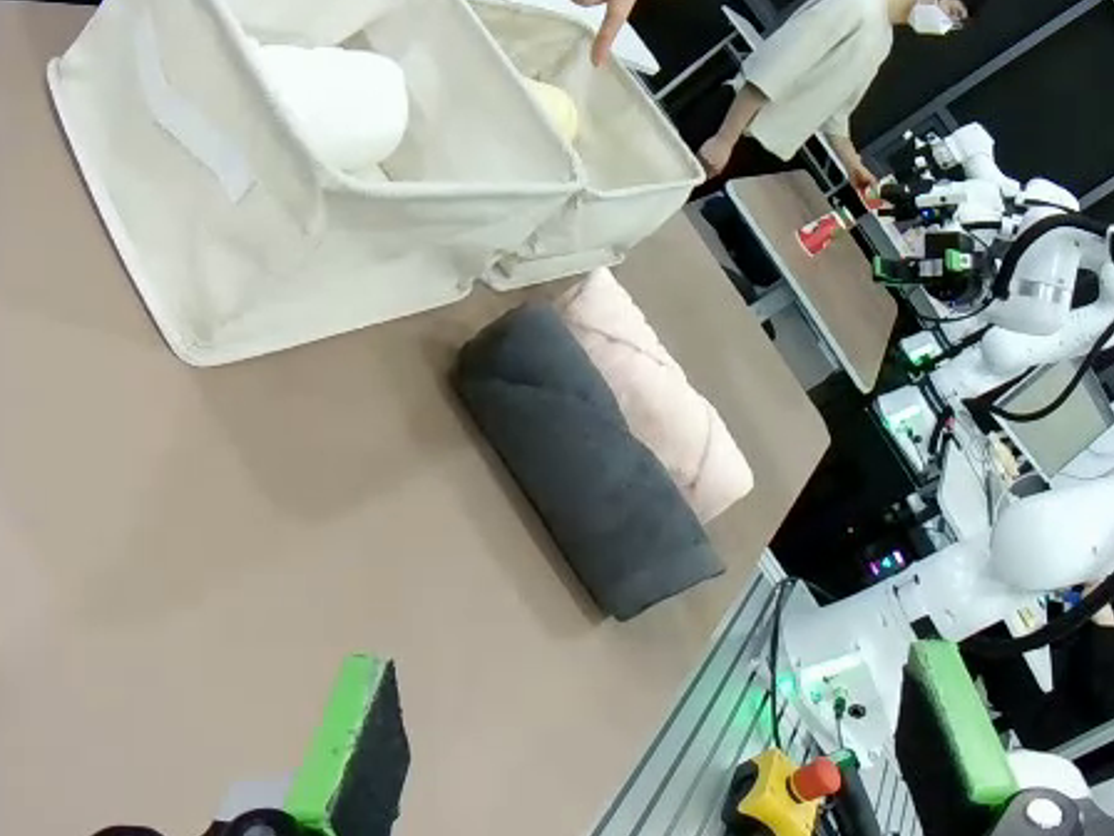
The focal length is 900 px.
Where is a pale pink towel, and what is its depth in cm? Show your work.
Position in the image: (672, 419)
Edges: (574, 289), (735, 502)
Span in the image = sqrt((735 - 574)**2 + (502 - 289)**2) = 267 px
Physical span ~ 20.8 cm
Distance from the camera = focal length * physical span / span in the image = 900 * 20.8 / 267 = 70.1 cm
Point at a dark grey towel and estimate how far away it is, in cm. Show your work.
Position in the image: (622, 521)
Edges: (491, 327), (670, 596)
Span in the image = sqrt((670 - 491)**2 + (596 - 327)**2) = 323 px
Physical span ~ 20.3 cm
Distance from the camera = focal length * physical span / span in the image = 900 * 20.3 / 323 = 56.6 cm
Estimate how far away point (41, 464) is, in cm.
32.3
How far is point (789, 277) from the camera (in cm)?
213.3
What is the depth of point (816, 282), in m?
2.297
